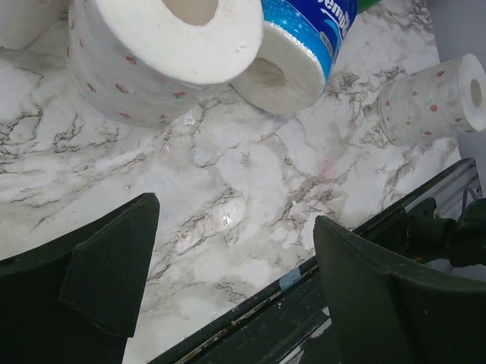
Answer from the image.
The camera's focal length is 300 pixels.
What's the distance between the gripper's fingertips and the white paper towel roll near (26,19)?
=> Around 18.5 cm to the white paper towel roll near (26,19).
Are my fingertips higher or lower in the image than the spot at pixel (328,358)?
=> The fingertips are higher in the image.
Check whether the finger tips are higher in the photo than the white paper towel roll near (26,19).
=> No.
